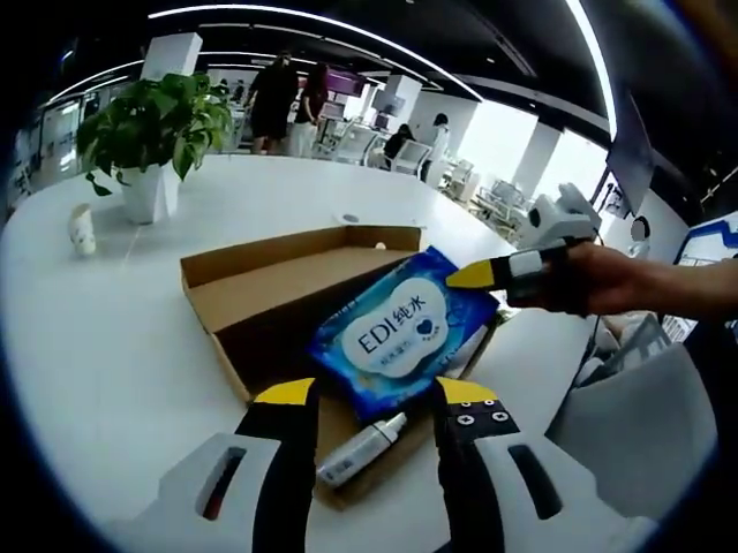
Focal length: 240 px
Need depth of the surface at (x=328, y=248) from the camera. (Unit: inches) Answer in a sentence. The surface at (x=328, y=248) appears at a camera distance of 16.3 in.
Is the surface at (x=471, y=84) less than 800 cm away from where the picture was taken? Yes
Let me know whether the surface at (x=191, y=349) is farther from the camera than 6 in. Yes
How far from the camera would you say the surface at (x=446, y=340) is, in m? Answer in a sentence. The surface at (x=446, y=340) sits 0.206 m from the camera.
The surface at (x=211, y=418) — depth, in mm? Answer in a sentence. The range from the camera to the surface at (x=211, y=418) is 161 mm.
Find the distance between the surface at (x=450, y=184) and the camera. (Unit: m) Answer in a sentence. Seen from the camera, the surface at (x=450, y=184) lies at a depth of 4.470 m.
